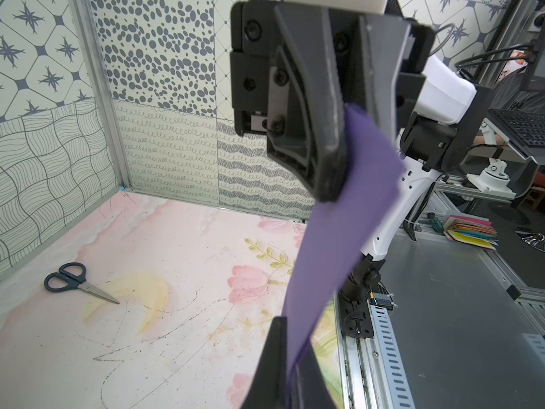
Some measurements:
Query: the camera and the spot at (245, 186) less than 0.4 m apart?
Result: No.
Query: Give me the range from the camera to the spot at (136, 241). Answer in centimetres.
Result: 64.2 cm.
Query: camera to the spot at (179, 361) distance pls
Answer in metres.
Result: 0.432 m.
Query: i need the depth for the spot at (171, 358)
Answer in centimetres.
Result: 43.5 cm.
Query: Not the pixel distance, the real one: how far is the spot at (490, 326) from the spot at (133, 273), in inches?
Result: 34.0 in.
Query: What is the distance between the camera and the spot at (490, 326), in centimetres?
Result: 52.7 cm.
